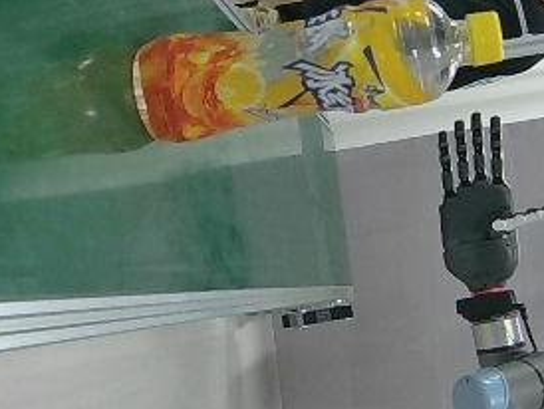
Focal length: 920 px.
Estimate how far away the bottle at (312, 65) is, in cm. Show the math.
True size ≈ 21.8 cm
Edge pixels: (136, 95), (501, 34)
Size in pixels = sqrt((501 - 136)^2 + (95 - 34)^2) = 370 px
Depth = focal length * true size / size in pixels = 920 * 21.8 / 370 = 54.2 cm
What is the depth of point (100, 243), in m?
0.449
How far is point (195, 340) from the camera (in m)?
1.260
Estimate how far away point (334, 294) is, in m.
1.261
